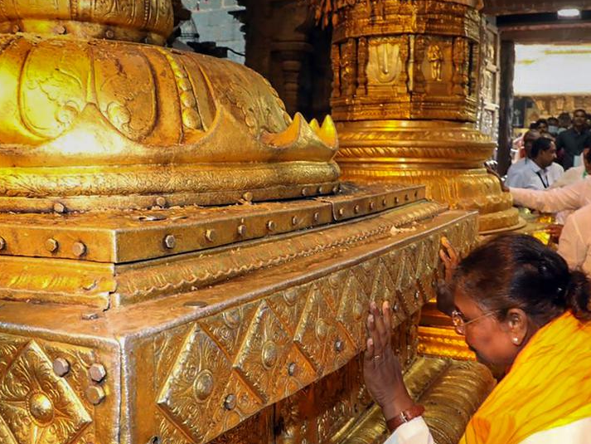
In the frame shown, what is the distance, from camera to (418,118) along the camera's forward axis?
11.8 ft

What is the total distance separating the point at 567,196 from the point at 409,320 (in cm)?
216

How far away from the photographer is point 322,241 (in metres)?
1.31

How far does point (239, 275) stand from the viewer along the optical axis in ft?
3.48

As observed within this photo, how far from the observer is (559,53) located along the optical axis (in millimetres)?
16034

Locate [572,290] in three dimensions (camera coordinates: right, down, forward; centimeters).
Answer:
(55, 13, 123)

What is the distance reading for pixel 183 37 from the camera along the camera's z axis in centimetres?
1125

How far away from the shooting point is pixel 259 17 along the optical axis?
7.92 meters

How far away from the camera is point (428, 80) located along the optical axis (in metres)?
3.58

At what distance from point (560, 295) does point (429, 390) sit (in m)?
0.97

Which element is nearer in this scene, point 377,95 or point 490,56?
point 377,95

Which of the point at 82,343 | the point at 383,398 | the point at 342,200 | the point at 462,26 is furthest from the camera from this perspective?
the point at 462,26

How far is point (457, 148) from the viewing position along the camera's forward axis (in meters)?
3.48

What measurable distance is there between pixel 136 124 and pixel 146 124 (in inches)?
0.9

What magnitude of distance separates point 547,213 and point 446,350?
2.34 meters

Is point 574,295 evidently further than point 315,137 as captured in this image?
No

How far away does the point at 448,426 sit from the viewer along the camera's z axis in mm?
1850

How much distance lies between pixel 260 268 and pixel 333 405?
24.7 inches

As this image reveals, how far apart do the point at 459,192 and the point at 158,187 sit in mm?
2458

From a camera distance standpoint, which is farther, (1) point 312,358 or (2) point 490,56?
(2) point 490,56

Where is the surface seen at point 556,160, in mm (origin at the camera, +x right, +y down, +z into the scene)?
(3467, -814, 8322)

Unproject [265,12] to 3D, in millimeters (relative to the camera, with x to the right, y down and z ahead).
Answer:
(-346, -2507, 7893)

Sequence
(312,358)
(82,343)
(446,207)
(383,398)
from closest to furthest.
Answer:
(82,343) < (312,358) < (383,398) < (446,207)
